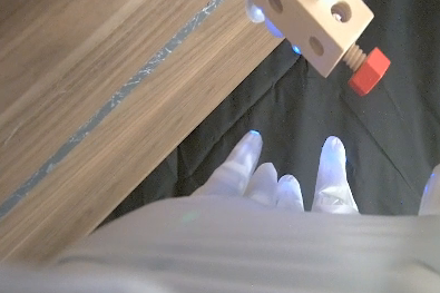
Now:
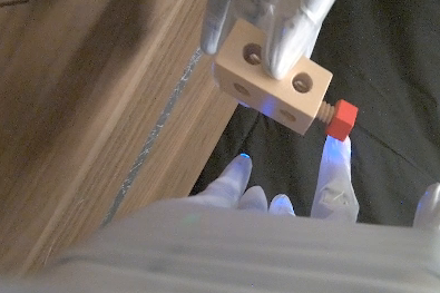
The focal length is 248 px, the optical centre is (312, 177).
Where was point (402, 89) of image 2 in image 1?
[417, 108]
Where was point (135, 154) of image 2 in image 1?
[134, 68]
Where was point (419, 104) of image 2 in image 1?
[430, 127]
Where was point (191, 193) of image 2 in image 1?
[182, 142]
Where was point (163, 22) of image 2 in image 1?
out of view
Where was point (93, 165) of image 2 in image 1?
[85, 57]
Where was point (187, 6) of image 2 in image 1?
out of view
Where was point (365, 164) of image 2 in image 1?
[363, 169]
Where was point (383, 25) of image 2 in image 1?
[415, 40]
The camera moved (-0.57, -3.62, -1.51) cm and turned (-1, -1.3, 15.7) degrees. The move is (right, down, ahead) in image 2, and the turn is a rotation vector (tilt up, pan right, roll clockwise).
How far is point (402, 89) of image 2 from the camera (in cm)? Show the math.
In image 1: (417, 108)
Lens distortion: small, but non-square pixels can throw off triangulation
Estimated depth: about 66.1 cm
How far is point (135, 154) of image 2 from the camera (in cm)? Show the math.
In image 1: (134, 68)
Lens distortion: small, but non-square pixels can throw off triangulation
Estimated depth: about 30.8 cm
